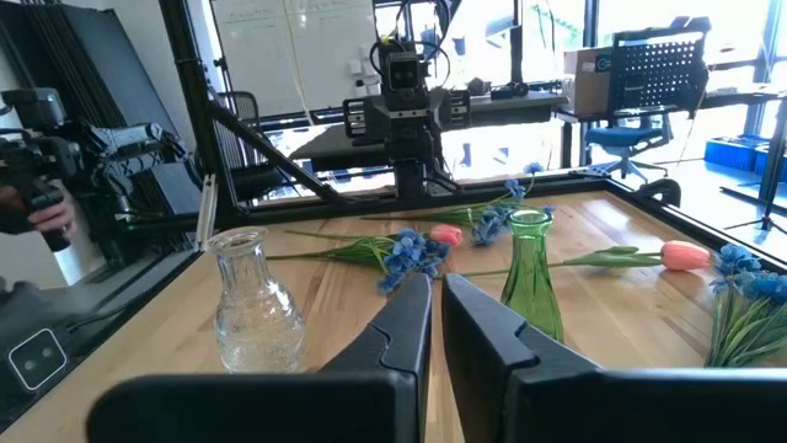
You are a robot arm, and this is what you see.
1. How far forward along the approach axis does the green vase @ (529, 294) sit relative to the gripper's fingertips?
Around 17.3 centimeters to go.
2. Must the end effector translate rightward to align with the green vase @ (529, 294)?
yes
